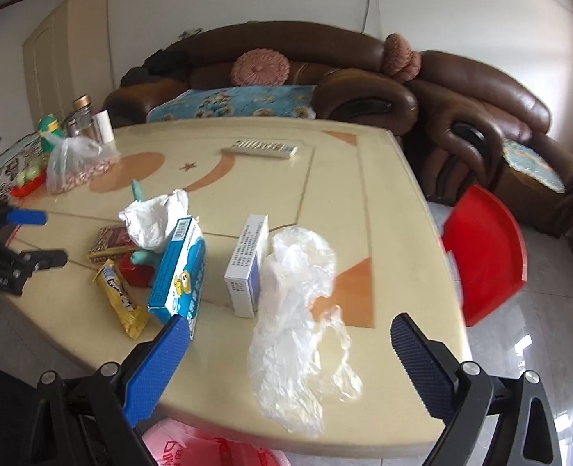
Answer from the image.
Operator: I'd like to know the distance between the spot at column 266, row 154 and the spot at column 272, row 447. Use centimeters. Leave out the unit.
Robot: 49.3
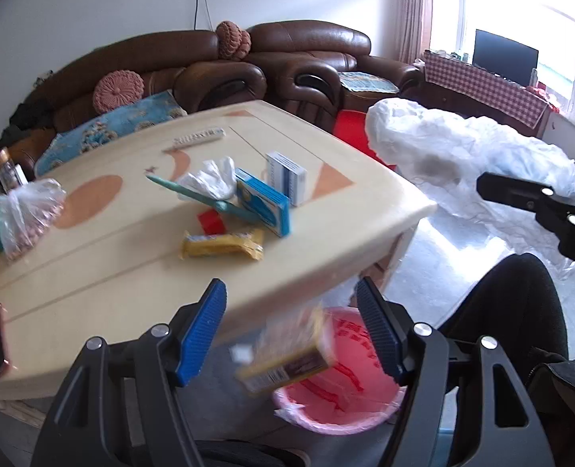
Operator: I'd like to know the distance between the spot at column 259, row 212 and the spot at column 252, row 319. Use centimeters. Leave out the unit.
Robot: 14.9
